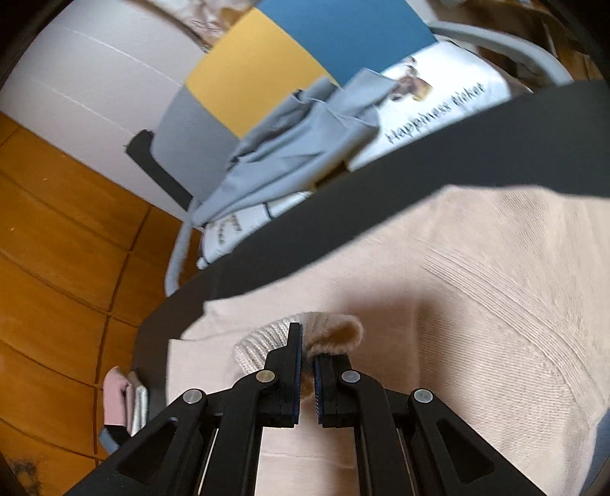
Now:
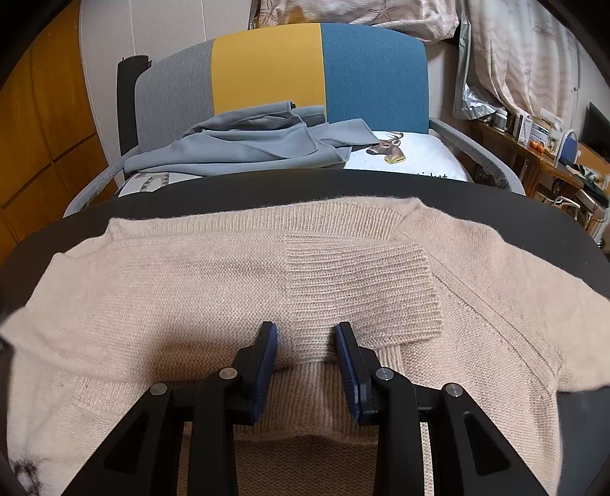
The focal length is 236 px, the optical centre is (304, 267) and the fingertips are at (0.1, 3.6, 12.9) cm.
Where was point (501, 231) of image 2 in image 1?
[556, 176]
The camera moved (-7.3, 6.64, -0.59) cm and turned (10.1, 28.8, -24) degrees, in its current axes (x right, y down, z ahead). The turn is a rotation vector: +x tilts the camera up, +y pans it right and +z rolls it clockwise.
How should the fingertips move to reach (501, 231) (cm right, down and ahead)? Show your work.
Match in image 1: (556, 176)
Lens distortion: too large to triangulate
Estimated depth ≈ 19.5 cm
Right of the camera ≈ 22.3 cm
Down from the camera ≈ -4.1 cm
Offset = (right, down, depth) - fingertips = (22.3, -4.1, 19.5) - (0.1, 3.6, 12.9) = (22.2, -7.7, 6.6) cm
Between the fingers? no
